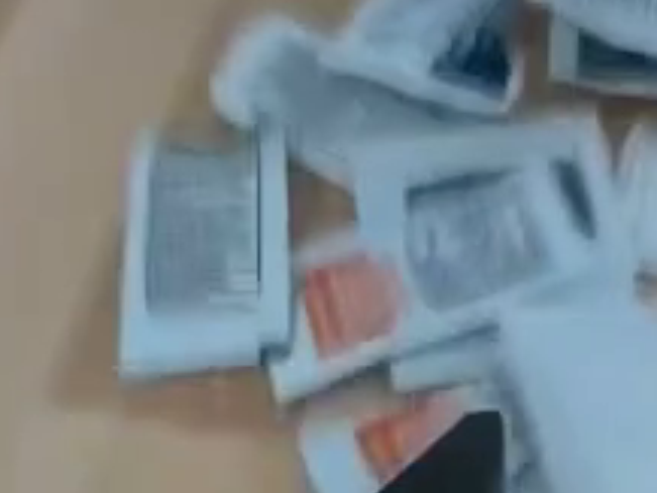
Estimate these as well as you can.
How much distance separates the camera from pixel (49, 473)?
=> approximately 0.175 meters
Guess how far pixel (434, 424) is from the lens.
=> approximately 0.167 meters
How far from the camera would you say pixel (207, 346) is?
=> approximately 0.183 meters
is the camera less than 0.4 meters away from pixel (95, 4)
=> yes
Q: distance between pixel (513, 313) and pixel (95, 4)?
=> approximately 0.124 meters
